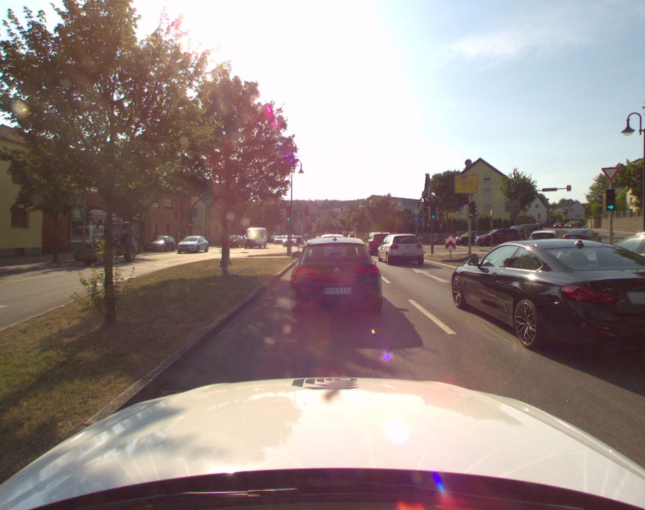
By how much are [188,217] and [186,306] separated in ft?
163

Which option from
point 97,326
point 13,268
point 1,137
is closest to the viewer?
point 97,326

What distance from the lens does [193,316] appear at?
6713 mm

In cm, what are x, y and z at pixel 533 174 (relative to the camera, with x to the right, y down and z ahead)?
(2891, -1103, 5420)

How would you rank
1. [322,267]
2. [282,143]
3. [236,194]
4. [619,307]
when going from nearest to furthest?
1. [619,307]
2. [322,267]
3. [236,194]
4. [282,143]

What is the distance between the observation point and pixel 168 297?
351 inches

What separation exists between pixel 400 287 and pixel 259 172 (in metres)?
8.04

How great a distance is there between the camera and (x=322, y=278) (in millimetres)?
7046

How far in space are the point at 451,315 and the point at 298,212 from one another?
998 inches

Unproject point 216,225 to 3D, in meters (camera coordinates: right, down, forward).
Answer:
(-17.58, -4.92, 64.92)

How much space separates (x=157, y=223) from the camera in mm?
45024

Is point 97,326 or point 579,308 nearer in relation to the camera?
point 579,308

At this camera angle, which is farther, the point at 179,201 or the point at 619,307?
the point at 179,201

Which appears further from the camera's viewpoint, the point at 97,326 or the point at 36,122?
the point at 97,326

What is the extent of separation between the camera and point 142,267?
61.5 ft

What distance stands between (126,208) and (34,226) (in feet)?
20.3

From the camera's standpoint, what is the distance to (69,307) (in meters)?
7.82

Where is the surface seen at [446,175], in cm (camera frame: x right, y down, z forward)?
(1641, -1051, 5245)

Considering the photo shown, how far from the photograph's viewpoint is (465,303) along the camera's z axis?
7789 mm

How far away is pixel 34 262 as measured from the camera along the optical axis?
21.7 metres

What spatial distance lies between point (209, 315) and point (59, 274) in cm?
1240

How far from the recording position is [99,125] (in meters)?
4.91

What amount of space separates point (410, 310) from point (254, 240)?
39.9 metres
